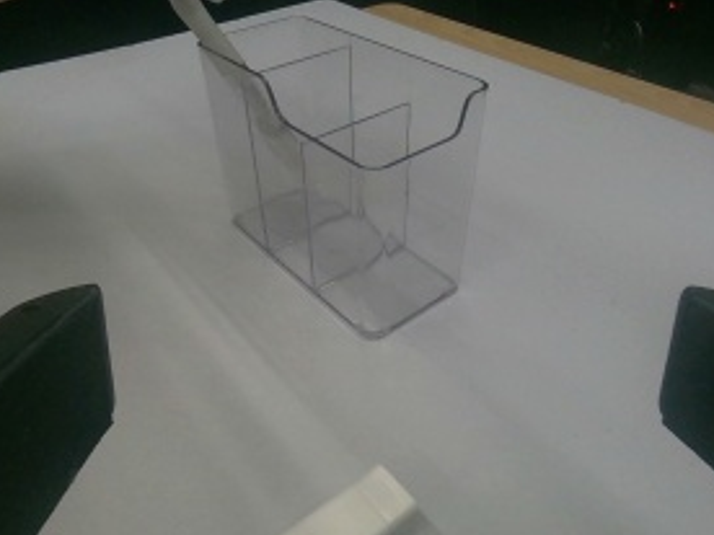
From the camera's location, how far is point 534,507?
191 millimetres

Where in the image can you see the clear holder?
[353, 161]

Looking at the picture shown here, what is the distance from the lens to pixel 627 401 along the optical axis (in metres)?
0.225

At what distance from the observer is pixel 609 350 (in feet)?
0.807

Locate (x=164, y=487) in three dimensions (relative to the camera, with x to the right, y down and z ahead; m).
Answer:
(-0.068, 0.078, 0.195)

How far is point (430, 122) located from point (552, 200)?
0.128 metres

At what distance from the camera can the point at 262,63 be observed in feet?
0.919

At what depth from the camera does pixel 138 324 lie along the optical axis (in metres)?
0.257

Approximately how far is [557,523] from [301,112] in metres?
0.201

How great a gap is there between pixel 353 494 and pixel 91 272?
0.191m

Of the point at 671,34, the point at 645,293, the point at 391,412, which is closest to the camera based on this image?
the point at 391,412

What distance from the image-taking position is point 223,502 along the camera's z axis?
0.626 feet

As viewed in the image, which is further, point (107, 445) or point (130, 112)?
point (130, 112)

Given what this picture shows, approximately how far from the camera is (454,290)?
0.272m

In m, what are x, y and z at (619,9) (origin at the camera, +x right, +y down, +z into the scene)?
(0.802, -0.794, 1.762)

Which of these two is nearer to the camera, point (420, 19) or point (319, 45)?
point (319, 45)

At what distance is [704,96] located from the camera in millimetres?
1934

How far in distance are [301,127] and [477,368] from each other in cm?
14.0
